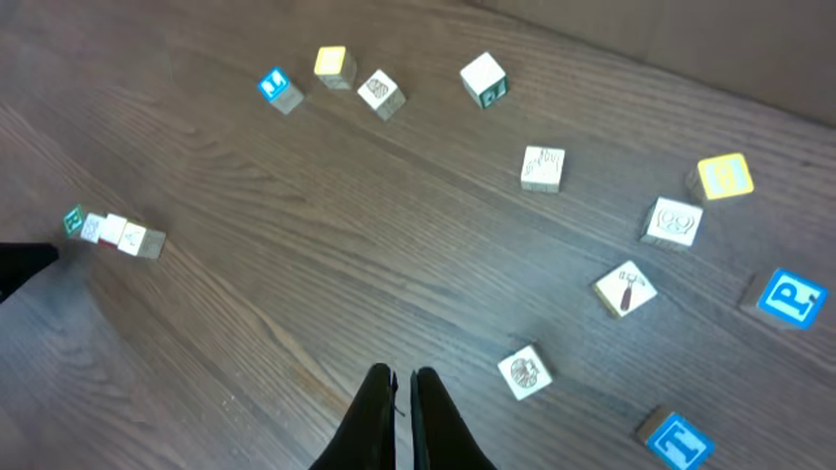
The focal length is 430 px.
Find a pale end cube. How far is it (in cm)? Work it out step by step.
Position in the image: (541, 174)
Edge pixels: (538, 190), (545, 148)
Size in the image = sqrt((545 - 538)**2 + (190 - 148)**2) = 43 px
Physical size ~ 3.4 cm
Distance from the camera = focal length * physical size / size in the image = 430 * 3.4 / 43 = 34.0 cm
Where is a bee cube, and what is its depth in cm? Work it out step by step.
Position in the image: (483, 73)
Edge pixels: (471, 62), (498, 97)
Size in the image = sqrt((498 - 471)**2 + (97 - 62)**2) = 44 px
Physical size ~ 3.9 cm
Distance from the camera = focal length * physical size / size in the image = 430 * 3.9 / 44 = 38.1 cm
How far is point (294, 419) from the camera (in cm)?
38.8
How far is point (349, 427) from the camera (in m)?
0.07
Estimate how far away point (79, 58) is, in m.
0.60
